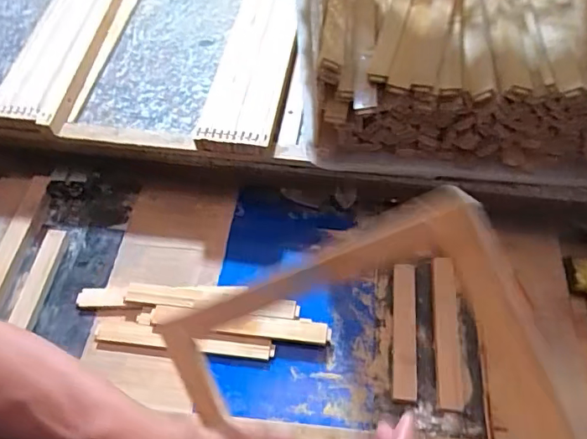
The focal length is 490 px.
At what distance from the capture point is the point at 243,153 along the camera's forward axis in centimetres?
73.1

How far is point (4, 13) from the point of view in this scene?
0.95m

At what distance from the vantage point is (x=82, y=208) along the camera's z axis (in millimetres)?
818

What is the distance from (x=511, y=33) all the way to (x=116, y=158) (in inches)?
24.22

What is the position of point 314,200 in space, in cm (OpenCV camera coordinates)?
(3.5, -3.0, 80.1)

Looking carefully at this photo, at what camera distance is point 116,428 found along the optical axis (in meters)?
0.38

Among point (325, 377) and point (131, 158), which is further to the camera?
point (131, 158)

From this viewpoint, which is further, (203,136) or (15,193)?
(15,193)

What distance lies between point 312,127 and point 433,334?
0.34m

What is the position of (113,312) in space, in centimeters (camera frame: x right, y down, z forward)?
(-25.7, 13.3, 71.1)

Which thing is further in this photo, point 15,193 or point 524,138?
point 15,193

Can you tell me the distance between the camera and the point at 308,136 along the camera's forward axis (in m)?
0.68

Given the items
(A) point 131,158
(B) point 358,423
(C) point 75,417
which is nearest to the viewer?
(C) point 75,417

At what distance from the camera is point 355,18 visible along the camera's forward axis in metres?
0.77

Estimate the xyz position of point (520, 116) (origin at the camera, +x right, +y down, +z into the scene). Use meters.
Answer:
(0.301, -0.136, 0.649)

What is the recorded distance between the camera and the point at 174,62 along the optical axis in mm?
868

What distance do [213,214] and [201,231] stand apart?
3.6 cm

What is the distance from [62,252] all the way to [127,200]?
128 millimetres

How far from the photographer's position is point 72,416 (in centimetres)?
37.1

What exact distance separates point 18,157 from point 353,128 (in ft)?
1.79

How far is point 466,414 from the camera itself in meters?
0.62

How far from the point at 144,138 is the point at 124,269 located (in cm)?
20.4

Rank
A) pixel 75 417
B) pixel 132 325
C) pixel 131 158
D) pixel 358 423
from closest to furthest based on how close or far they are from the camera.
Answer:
pixel 75 417
pixel 358 423
pixel 132 325
pixel 131 158
